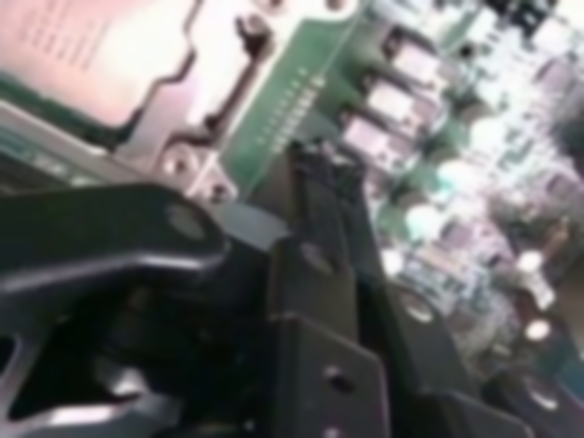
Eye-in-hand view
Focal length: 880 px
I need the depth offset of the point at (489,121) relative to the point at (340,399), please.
approx. 11.5 cm
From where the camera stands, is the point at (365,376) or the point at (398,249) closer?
the point at (365,376)
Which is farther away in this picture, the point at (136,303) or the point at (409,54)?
the point at (409,54)
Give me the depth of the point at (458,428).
approx. 9.5 cm
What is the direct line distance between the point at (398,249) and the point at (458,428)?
approx. 13.1 cm
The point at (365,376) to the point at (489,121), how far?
approx. 12.0 cm
